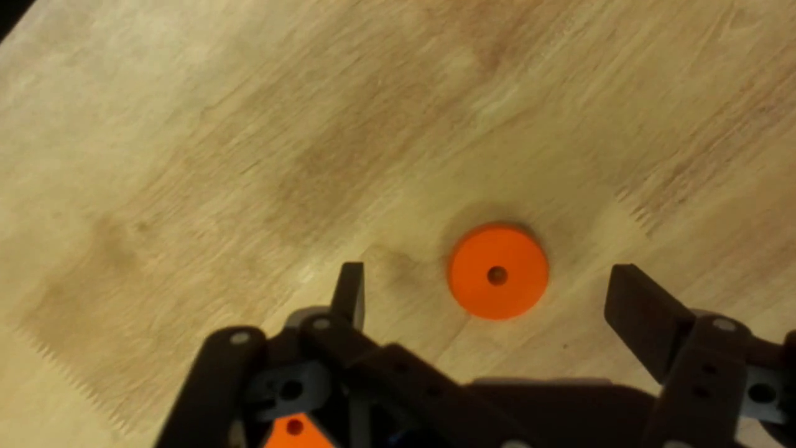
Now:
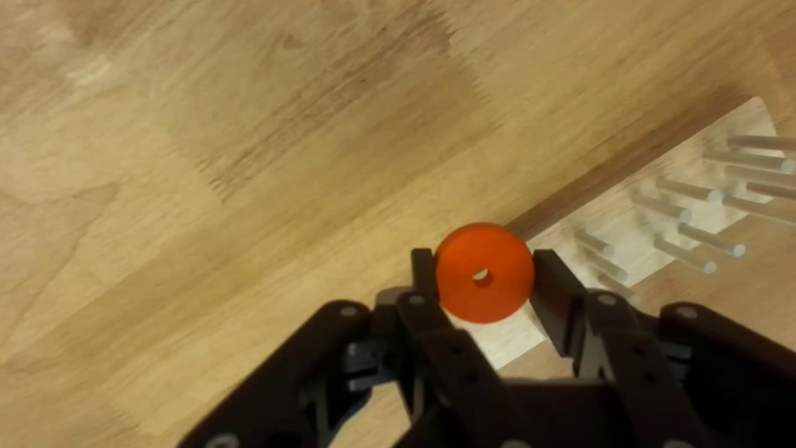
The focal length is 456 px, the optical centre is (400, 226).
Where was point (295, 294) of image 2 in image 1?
hidden
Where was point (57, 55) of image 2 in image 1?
[460, 85]
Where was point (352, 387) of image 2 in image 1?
on the gripper
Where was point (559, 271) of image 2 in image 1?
on the gripper
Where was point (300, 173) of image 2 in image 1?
[750, 186]
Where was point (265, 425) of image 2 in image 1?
on the gripper
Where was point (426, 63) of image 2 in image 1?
out of view
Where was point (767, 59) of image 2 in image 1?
out of view
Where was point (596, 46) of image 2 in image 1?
out of view
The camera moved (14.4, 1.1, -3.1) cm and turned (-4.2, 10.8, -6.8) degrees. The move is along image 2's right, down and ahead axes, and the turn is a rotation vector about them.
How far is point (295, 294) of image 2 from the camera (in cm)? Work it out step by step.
In image 1: hidden, so can't triangulate
Depth ≈ 23.4 cm
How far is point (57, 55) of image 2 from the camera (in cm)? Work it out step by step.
In image 1: (460, 85)
Lens distortion: small
Without the rotation = (460, 85) rotated by (4.2, -10.8, 6.8) degrees = (393, 52)
Disparity in x = 393 - 57 = 336 px
Pixels from centre = 393 - 400 = -7 px
Depth = (focal length · move right - pixels from centre · move ahead) / disparity = (456 · 14.4 - (-7) · (-3.1)) / 336 = (6566.4 - 21.7) / 336 = 6544.7 / 336 = 19.5 cm
